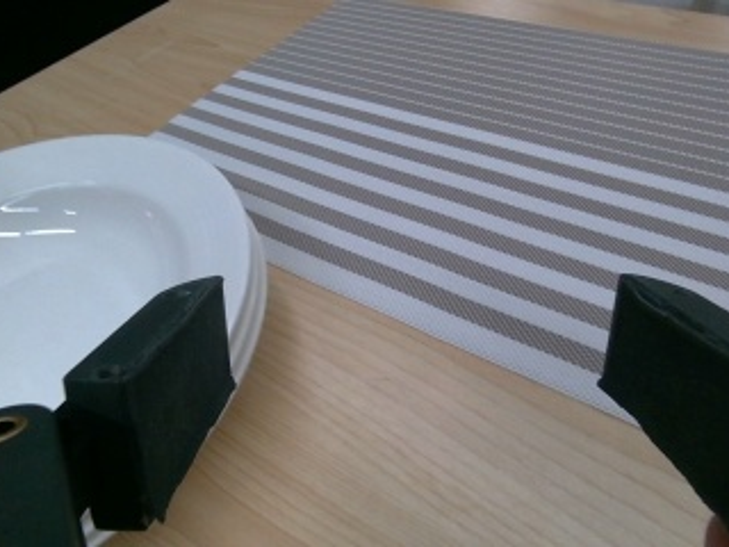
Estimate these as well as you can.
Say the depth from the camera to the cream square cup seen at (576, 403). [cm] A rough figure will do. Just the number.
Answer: no cream square cup in this image
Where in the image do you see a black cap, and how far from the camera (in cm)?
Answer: not found
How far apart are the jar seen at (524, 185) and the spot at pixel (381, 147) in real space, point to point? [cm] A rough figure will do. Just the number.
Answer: no jar visible
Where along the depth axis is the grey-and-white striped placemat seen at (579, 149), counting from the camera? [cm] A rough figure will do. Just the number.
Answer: 29
